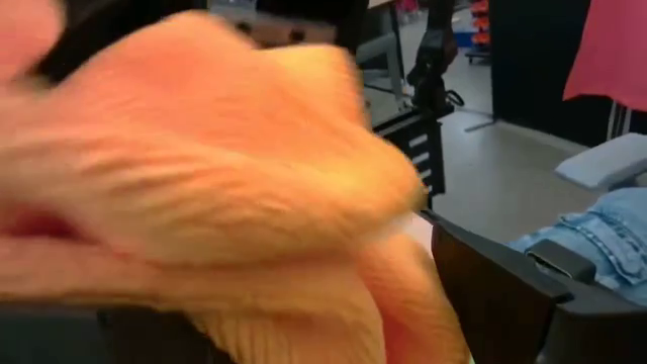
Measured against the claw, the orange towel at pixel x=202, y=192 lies left.
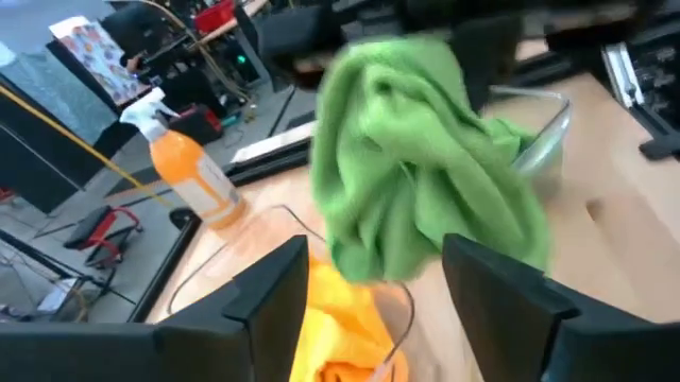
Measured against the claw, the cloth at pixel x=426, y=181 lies right.
